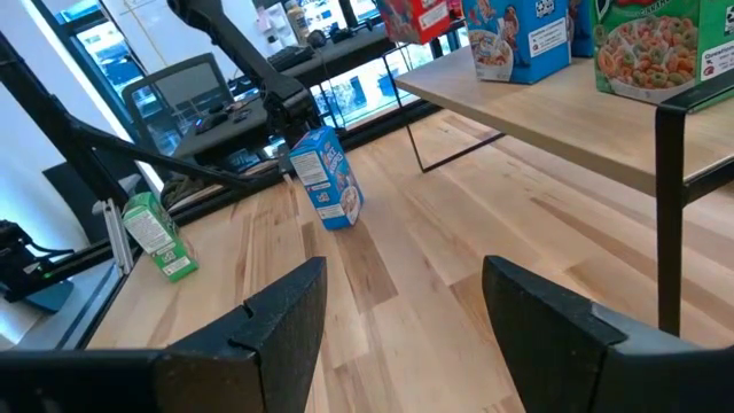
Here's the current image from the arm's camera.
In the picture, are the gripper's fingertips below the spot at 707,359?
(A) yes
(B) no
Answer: B
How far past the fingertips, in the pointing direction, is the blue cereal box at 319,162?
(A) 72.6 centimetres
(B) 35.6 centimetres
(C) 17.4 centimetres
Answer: B
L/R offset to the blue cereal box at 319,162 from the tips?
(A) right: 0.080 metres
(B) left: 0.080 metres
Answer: B
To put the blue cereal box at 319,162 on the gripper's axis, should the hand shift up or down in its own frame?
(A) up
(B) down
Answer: B
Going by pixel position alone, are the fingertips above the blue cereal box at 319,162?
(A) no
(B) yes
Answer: A
